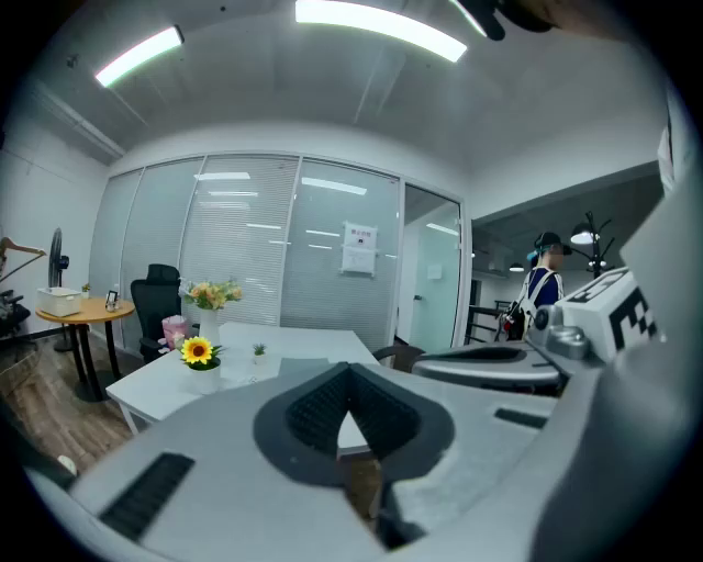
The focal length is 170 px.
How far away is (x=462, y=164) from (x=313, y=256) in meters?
2.631

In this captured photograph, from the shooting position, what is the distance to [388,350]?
4.179 ft

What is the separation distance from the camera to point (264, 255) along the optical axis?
1.328m

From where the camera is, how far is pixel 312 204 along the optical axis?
1.436 metres

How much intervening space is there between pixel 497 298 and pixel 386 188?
2944 millimetres

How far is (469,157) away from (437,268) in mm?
1909

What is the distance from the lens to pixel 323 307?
1.474 meters

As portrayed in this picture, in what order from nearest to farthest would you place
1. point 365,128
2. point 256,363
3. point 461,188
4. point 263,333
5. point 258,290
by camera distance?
point 256,363
point 263,333
point 258,290
point 365,128
point 461,188

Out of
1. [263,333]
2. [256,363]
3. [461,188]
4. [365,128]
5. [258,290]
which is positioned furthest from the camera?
[461,188]

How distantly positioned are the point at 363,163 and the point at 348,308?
5.074ft

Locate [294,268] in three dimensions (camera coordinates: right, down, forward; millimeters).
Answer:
(-497, -111, 1410)

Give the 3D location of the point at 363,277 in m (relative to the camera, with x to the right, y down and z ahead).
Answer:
(0.110, -0.036, 1.559)

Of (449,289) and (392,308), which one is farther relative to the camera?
(449,289)

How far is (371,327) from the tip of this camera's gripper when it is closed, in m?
1.547

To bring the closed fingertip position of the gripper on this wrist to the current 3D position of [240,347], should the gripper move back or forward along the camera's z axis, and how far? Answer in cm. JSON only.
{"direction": "forward", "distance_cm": 61.4}

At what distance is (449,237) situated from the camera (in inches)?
80.94

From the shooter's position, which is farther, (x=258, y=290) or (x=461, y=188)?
(x=461, y=188)

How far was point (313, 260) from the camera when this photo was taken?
144.9 centimetres

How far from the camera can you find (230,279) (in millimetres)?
1253

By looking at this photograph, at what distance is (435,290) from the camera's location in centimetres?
218.4

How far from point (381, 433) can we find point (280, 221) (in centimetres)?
156.7

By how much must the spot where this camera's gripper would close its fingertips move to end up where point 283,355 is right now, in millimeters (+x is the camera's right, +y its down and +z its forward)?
(-336, 309, 623)

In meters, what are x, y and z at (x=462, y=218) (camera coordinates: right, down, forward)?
(1.498, -0.835, 1.899)

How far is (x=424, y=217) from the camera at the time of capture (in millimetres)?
2337

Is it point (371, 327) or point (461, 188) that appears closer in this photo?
point (371, 327)

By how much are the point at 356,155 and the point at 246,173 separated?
1145mm

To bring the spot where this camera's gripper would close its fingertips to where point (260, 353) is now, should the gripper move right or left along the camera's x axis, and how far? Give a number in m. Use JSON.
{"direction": "left", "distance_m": 0.398}
